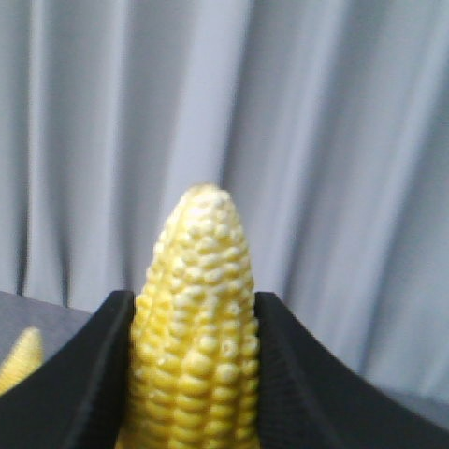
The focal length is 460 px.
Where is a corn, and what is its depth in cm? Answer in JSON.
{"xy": [193, 378], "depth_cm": 8.2}
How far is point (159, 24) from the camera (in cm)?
61.4
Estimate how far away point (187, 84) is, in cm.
62.3
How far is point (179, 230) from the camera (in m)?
0.098
